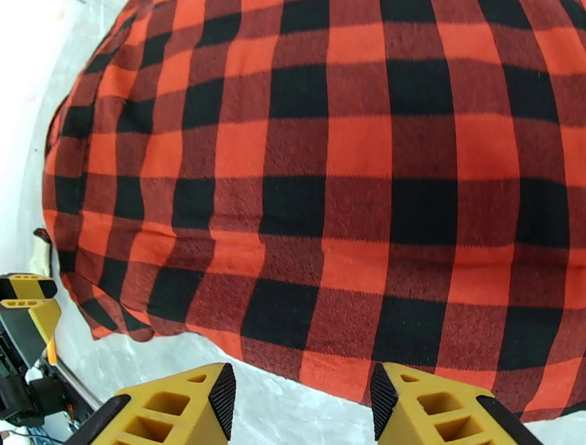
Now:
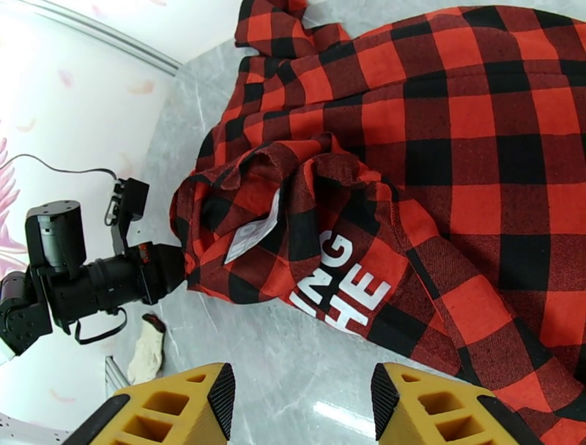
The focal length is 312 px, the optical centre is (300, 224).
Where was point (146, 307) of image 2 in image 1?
[38, 224]
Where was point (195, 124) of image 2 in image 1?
[95, 34]
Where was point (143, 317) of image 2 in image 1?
[34, 232]
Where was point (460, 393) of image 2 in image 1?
on the gripper
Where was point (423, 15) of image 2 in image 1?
out of view
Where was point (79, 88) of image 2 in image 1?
out of view
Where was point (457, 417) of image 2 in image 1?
on the gripper
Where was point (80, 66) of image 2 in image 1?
out of view
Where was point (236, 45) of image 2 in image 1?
out of view
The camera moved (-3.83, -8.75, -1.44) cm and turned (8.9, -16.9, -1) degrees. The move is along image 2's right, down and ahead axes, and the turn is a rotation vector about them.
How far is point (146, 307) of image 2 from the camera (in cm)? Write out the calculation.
Same point in image 1: (38, 224)
Lens distortion: too large to triangulate
Depth ≈ 46.9 cm
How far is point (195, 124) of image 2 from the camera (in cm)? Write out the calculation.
Same point in image 1: (95, 34)
Lens distortion: too large to triangulate
Depth ≈ 48.1 cm
